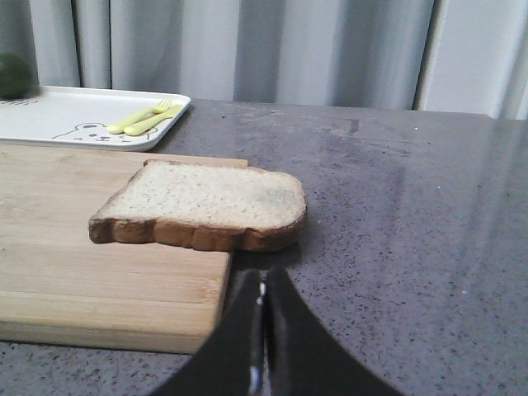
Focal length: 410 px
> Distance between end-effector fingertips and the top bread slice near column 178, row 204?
183 millimetres
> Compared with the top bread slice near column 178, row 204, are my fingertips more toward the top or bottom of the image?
bottom
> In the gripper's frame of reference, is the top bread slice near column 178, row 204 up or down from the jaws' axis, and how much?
40 millimetres down
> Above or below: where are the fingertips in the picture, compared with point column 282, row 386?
above
